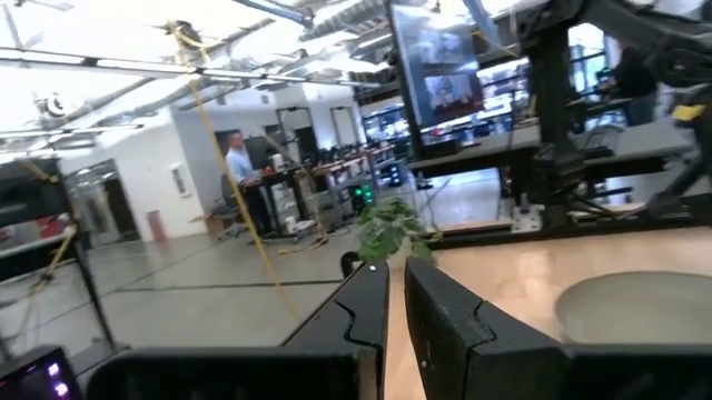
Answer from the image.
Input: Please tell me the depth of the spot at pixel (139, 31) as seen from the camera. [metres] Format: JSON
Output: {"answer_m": 4.07}
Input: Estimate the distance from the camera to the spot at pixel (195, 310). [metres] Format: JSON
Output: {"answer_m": 3.04}
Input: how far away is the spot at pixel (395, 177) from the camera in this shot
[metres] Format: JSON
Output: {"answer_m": 5.23}
